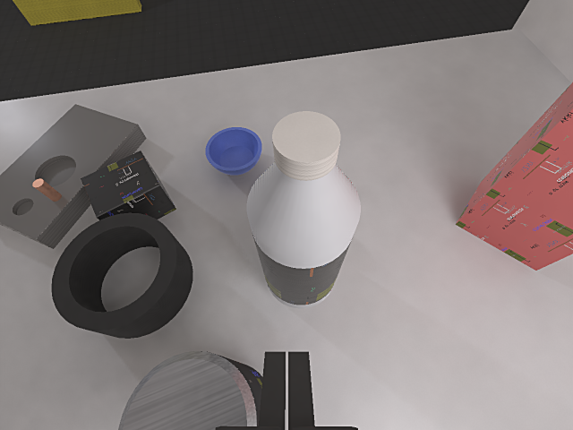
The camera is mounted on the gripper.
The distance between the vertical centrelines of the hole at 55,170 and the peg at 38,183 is 38 mm.
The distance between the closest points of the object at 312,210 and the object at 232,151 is 92 mm.
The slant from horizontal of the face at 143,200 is 90 deg.
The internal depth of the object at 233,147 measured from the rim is 19 mm.
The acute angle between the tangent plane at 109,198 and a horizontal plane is 0 deg.
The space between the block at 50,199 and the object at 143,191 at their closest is 15 mm.
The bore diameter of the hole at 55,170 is 44 mm.
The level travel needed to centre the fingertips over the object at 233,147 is 238 mm.
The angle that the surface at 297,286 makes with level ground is 90 deg.
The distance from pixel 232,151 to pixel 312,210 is 244 mm.
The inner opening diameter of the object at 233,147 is 57 mm.
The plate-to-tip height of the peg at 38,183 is 26 mm.
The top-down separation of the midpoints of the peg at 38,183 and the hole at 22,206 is 34 mm.
